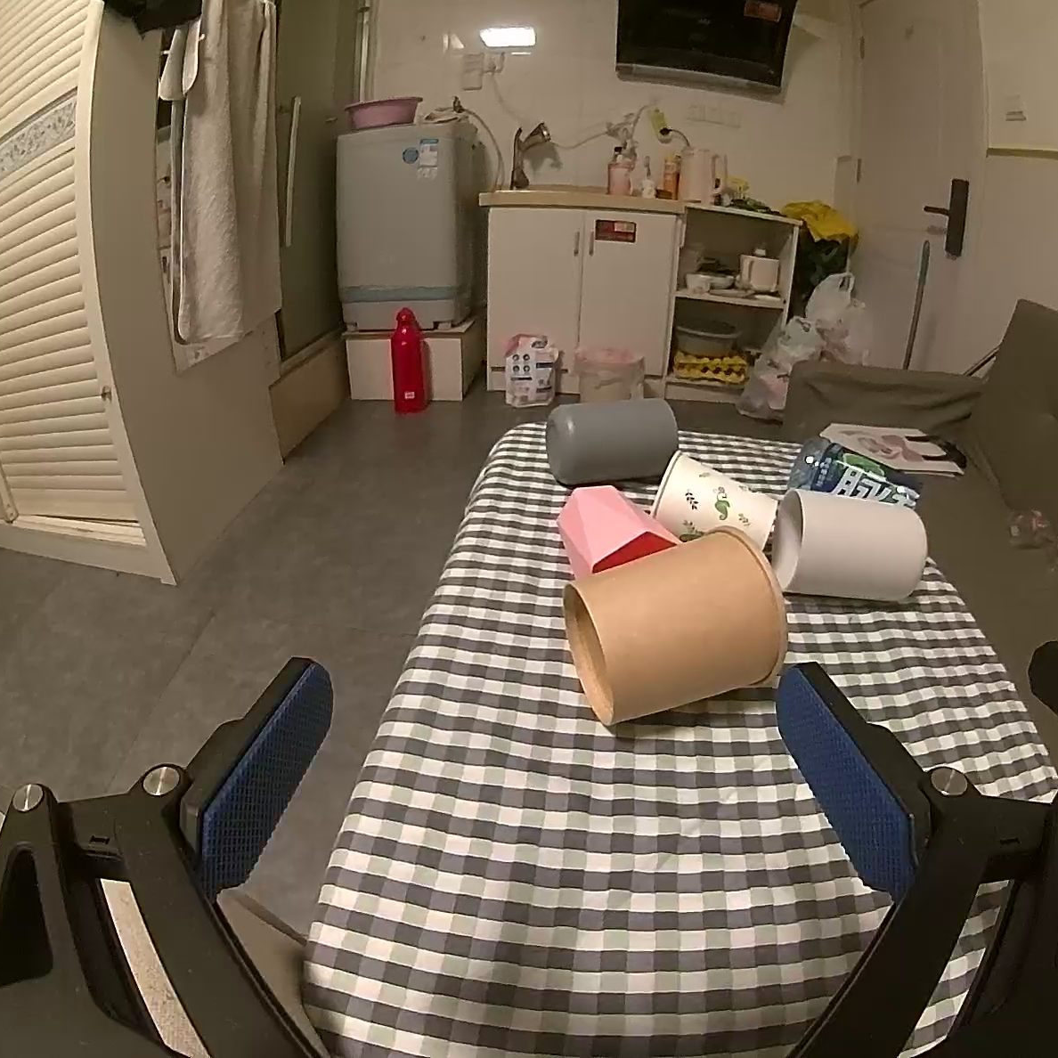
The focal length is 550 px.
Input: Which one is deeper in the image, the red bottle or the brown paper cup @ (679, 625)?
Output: The red bottle.
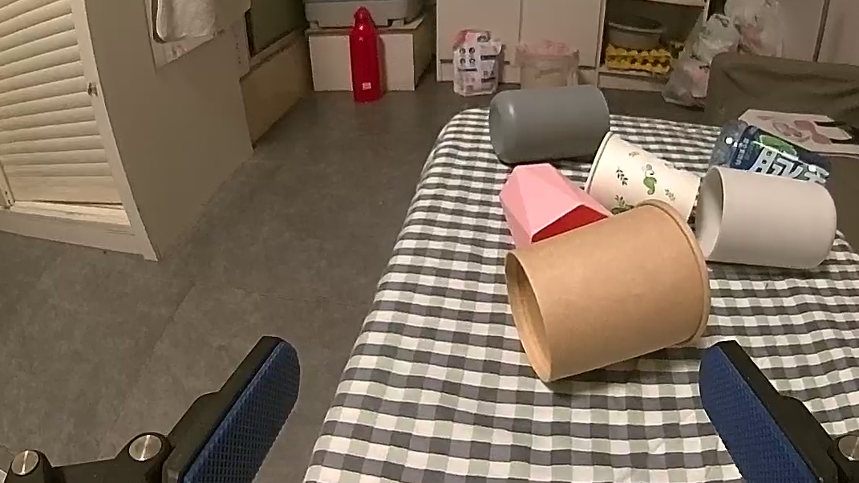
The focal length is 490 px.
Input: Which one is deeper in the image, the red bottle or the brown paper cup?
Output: The red bottle.
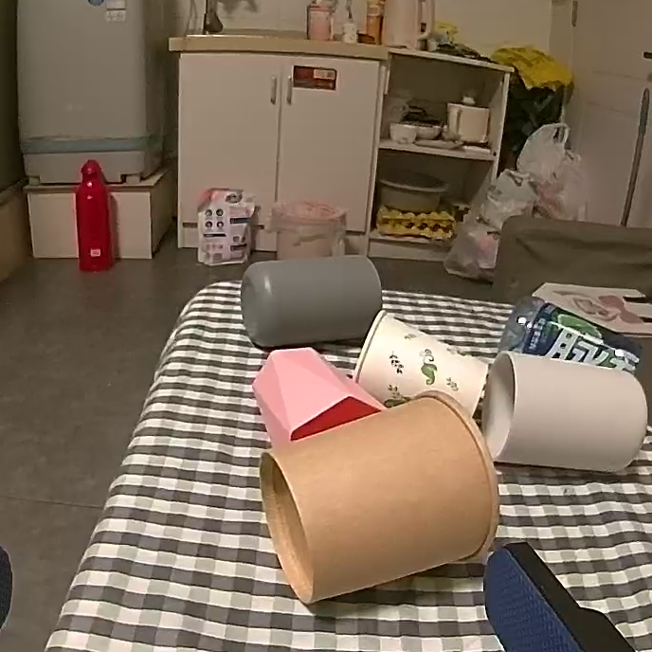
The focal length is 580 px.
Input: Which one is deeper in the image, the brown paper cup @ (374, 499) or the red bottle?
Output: The red bottle.
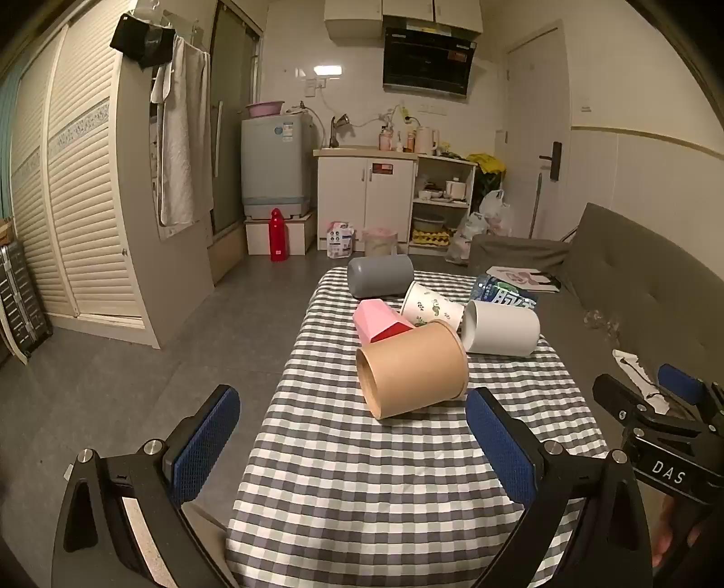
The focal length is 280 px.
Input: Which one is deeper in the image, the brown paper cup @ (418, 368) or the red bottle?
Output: The red bottle.
